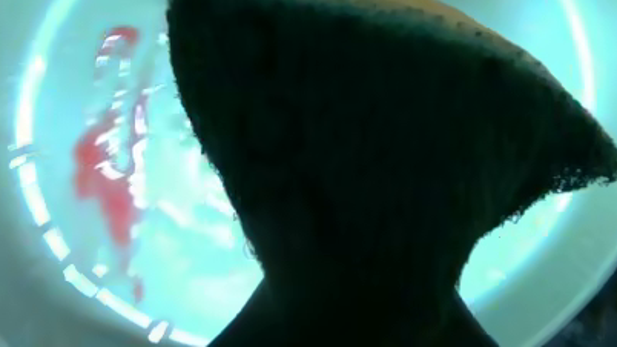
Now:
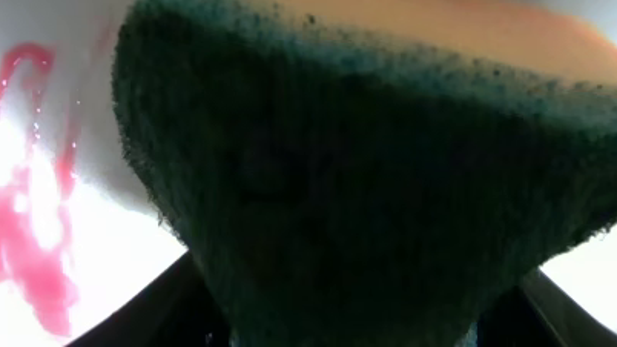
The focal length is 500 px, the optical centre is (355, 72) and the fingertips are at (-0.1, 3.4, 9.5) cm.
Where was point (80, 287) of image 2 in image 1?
[138, 209]
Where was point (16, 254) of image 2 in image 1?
[96, 178]
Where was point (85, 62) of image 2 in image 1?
[159, 38]
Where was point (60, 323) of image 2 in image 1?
[126, 237]
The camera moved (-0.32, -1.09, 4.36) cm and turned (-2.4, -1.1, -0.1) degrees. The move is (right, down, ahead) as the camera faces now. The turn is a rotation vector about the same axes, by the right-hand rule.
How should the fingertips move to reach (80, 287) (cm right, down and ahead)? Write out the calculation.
Match in image 1: (138, 209)
Lens distortion: small
Corrected for the turn = (138, 209) rotated by (2.4, 1.1, 0.1) degrees = (151, 185)
Parallax in y = 185 - 287 = -102 px
Pixels from centre = 185 - 72 = 113 px
Depth = (focal length × move down - pixels from centre × move ahead) / parallax = (500 × (-1.09) - 113 × 4.36) / (-102) = (-545 - 492.68) / (-102) = -1037.68 / (-102) = 10.2 cm
Right of the camera = (x - centre x) × depth / focal length = (80 - 355) × 10.2 / 500 = -5.6 cm
Down from the camera = (y - centre y) × depth / focal length = (287 - 72) × 10.2 / 500 = 4.4 cm
From the fingertips = (right, down, depth) - fingertips = (-5.6, 4.4, 10.2) - (-0.1, 3.4, 9.5) = (-5.5, 1.0, 0.7) cm
Between the fingers? no
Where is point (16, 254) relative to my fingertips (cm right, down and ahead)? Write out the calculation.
Match in image 1: (96, 178)
Lens distortion: small
Corrected for the turn = (96, 178) rotated by (2.4, 1.1, 0.1) degrees = (110, 155)
Parallax in y = 155 - 254 = -99 px
Pixels from centre = 155 - 72 = 83 px
Depth = (focal length × move down - pixels from centre × move ahead) / parallax = (500 × (-1.09) - 83 × 4.36) / (-99) = (-545 - 361.88) / (-99) = -906.88 / (-99) = 9.2 cm
Right of the camera = (x - centre x) × depth / focal length = (16 - 355) × 9.2 / 500 = -6.2 cm
Down from the camera = (y - centre y) × depth / focal length = (254 - 72) × 9.2 / 500 = 3.3 cm
From the fingertips = (right, down, depth) - fingertips = (-6.2, 3.3, 9.2) - (-0.1, 3.4, 9.5) = (-6.1, -0.1, -0.3) cm
Between the fingers? no
